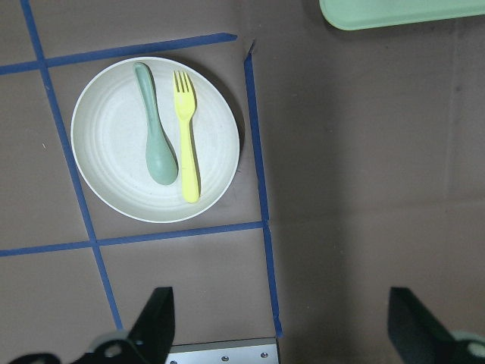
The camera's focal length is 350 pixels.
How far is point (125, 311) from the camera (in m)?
0.524
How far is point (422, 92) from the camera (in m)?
0.420
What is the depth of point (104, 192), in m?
0.452
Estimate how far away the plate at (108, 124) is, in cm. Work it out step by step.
Actual size: about 20.3 cm
Edge pixels: (93, 78), (216, 201)
Apparent size = sqrt((216 - 93)^2 + (201 - 78)^2) = 174 px
Depth = focal length * actual size / apparent size = 350 * 20.3 / 174 = 40.8 cm
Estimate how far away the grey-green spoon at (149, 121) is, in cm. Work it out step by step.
Actual size: about 15.1 cm
Edge pixels: (133, 64), (167, 184)
Apparent size = sqrt((167 - 133)^2 + (184 - 64)^2) = 125 px
Depth = focal length * actual size / apparent size = 350 * 15.1 / 125 = 42.3 cm
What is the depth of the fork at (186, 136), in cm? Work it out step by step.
Actual size: about 16.1 cm
Edge pixels: (182, 71), (191, 202)
Apparent size = sqrt((191 - 182)^2 + (202 - 71)^2) = 131 px
Depth = focal length * actual size / apparent size = 350 * 16.1 / 131 = 43.0 cm
